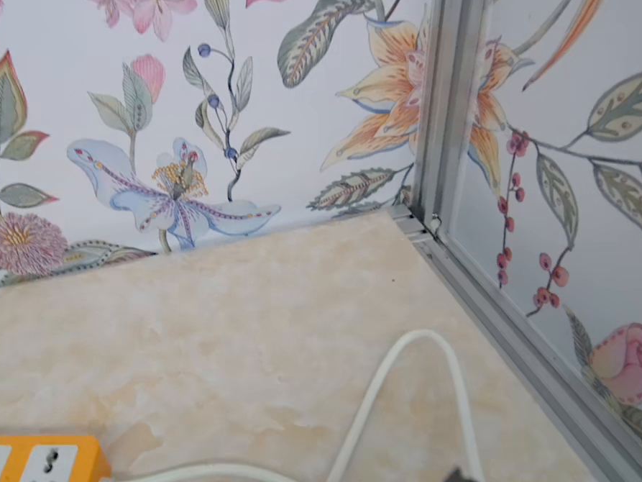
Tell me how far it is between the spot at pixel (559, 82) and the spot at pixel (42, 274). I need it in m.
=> ~0.537 m.
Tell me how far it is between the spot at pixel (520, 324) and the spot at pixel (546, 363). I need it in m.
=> ~0.046 m.
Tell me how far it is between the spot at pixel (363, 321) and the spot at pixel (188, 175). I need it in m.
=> ~0.235 m.
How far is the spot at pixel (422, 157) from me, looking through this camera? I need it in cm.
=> ~59.9 cm.
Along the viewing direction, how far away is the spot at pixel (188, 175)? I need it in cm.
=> ~51.6 cm.
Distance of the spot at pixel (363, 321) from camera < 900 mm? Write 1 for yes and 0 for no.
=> 1
